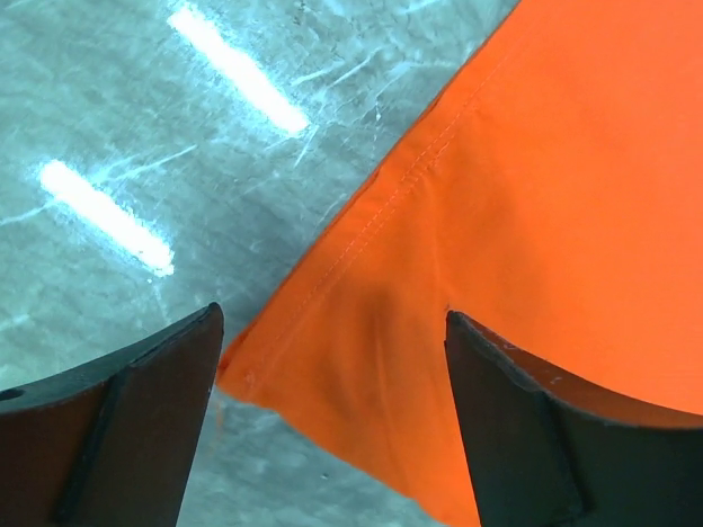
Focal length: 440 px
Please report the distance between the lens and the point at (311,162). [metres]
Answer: Roughly 0.194 m from the viewpoint.
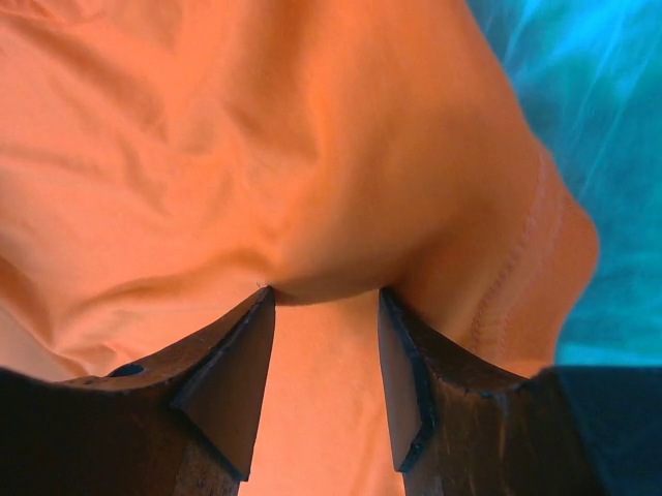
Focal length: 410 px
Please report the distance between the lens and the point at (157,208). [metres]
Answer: Roughly 0.173 m from the viewpoint.
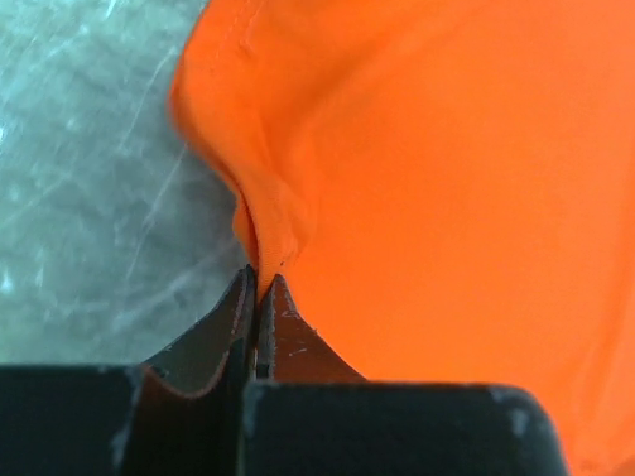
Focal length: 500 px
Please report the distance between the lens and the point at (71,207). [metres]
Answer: Roughly 0.184 m from the viewpoint.
